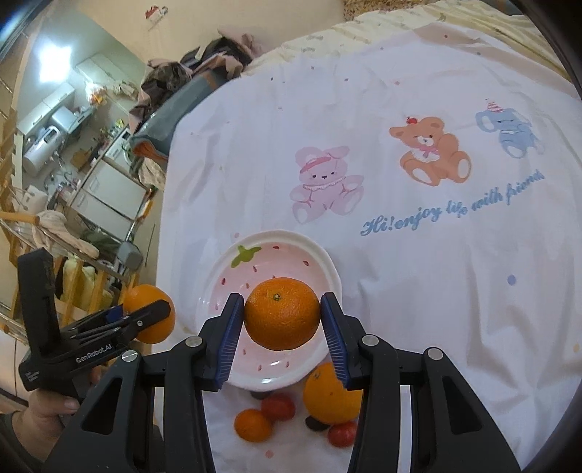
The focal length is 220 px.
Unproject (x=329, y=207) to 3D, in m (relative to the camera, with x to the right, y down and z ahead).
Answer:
(0.061, -0.045, 0.287)

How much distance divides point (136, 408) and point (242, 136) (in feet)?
1.711

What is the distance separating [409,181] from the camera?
0.776ft

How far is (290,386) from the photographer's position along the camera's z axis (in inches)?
8.08

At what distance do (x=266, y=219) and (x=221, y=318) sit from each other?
0.249 metres

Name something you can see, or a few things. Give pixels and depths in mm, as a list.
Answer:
- white bedsheet (399, 273): 201 mm
- dark fruit (314, 424): 164 mm
- small mandarin (253, 424): 176 mm
- smaller orange (282, 320): 106 mm

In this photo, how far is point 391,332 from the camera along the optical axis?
0.591ft

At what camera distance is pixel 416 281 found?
18.8cm

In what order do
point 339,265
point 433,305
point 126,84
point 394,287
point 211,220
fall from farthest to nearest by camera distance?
point 126,84 → point 211,220 → point 339,265 → point 394,287 → point 433,305

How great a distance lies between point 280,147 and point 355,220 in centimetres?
22.1

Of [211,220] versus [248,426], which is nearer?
[248,426]

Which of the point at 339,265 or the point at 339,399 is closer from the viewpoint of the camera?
the point at 339,399

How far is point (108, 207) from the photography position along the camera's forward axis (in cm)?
187.8

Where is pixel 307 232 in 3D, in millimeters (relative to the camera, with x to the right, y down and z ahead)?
(33, -12, 289)

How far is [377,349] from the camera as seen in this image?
0.070 m

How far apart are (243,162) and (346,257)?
294 millimetres

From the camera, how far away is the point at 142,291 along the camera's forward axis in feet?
0.624

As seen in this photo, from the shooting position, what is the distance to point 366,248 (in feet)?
0.761
